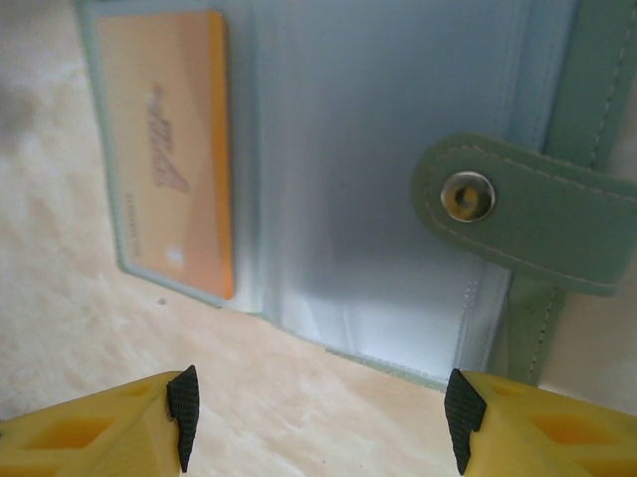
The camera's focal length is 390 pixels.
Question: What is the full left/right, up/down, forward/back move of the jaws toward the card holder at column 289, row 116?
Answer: 0.3 inches to the left; 2.3 inches up; 1.5 inches forward

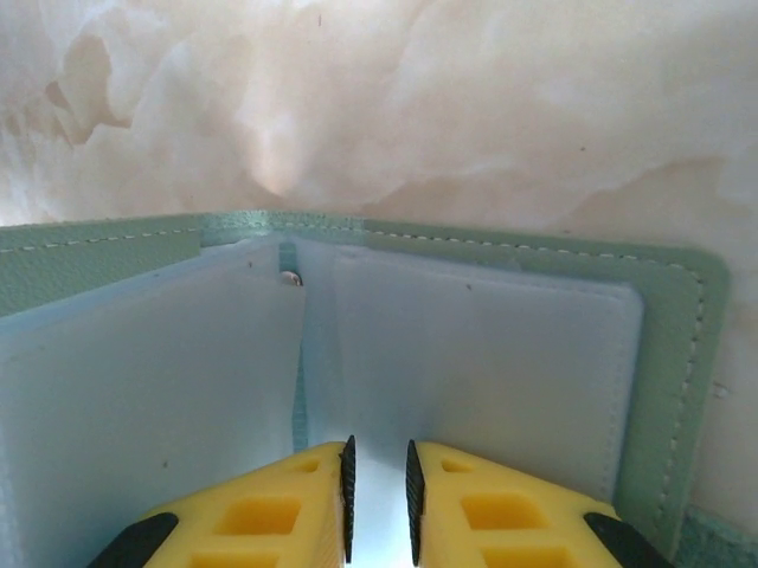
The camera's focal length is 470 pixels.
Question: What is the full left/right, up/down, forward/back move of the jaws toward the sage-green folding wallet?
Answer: 0.9 inches to the left; 0.9 inches up; 0.3 inches forward

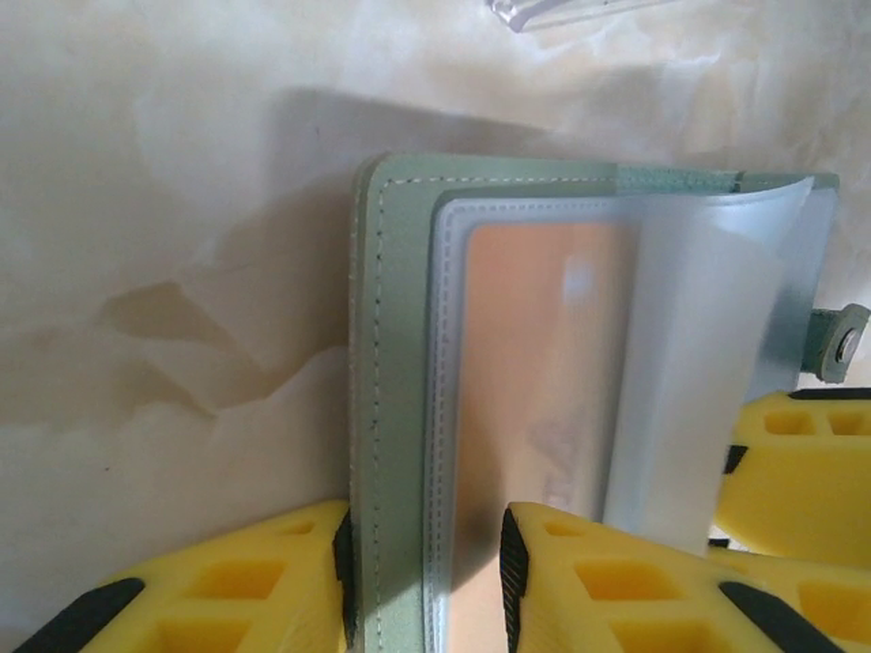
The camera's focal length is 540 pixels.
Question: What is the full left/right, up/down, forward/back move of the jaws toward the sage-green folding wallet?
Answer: 0.2 inches to the left; 0.4 inches up; 0.2 inches back

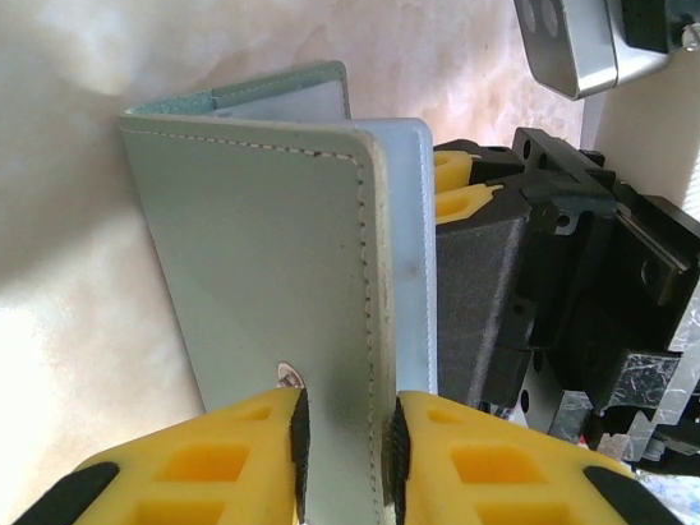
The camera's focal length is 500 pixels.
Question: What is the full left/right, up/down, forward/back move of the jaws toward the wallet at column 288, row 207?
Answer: 0.4 inches to the left; 1.5 inches up; 0.3 inches forward

